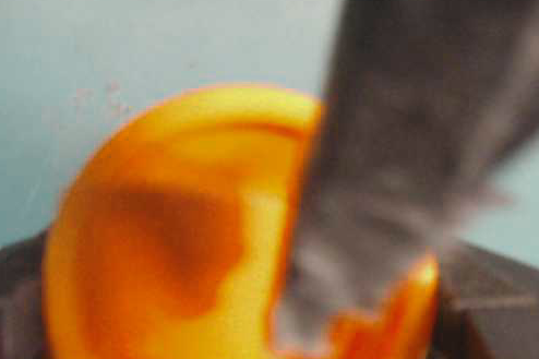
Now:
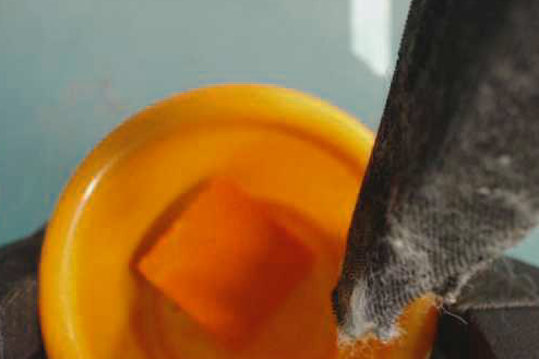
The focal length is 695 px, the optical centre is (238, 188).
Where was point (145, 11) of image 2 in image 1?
[150, 15]
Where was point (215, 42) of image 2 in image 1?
[219, 45]
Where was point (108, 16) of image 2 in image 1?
[113, 20]
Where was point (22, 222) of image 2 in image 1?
[28, 223]
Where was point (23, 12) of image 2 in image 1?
[29, 16]
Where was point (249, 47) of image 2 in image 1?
[252, 51]
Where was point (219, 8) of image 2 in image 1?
[223, 12]
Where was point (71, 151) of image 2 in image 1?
[76, 153]
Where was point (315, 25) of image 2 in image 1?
[318, 29]
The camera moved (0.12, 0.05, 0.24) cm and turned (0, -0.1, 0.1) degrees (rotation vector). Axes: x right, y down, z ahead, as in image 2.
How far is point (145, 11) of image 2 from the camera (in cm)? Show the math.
Match in image 1: (150, 15)
Lens distortion: small
Corrected for the turn = (150, 15) rotated by (0, 0.1, -0.1) degrees = (151, 15)
Parallax in x = 151 - 145 = 6 px, too small to triangulate
Depth ≈ 21.1 cm
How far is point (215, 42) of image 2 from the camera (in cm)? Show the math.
Match in image 1: (219, 45)
Lens distortion: small
Corrected for the turn = (219, 45) rotated by (0, 0.1, -0.1) degrees = (220, 45)
Parallax in x = 220 - 215 = 5 px, too small to triangulate
Depth ≈ 21.2 cm
